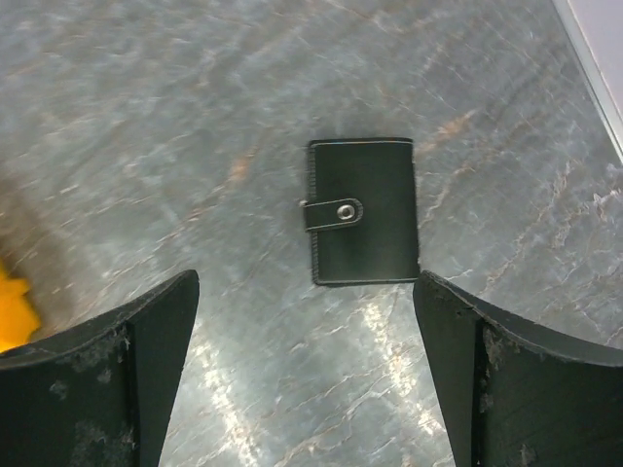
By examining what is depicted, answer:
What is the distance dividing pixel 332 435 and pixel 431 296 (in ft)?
0.681

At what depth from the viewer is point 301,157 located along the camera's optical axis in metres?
0.289

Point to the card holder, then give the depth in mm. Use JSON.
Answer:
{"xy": [362, 212], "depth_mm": 264}

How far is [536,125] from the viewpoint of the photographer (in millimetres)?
288

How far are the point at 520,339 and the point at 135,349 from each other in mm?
91

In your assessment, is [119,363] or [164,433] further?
[164,433]

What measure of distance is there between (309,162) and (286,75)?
0.075 meters

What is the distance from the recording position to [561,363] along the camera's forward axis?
64mm

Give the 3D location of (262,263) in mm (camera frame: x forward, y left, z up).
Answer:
(289, 36, -21)

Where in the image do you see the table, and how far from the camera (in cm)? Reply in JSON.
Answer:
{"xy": [147, 117], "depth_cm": 29.1}

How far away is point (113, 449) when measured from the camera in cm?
8.5

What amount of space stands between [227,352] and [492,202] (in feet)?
0.756

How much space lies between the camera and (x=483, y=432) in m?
0.092

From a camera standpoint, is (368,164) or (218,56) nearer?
(368,164)

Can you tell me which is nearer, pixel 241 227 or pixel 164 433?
pixel 164 433

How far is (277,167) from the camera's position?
290 mm

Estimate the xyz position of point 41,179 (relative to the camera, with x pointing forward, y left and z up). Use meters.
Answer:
(0.291, 0.207, 0.043)

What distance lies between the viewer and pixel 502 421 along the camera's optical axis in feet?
0.273

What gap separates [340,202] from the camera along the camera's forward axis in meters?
0.265
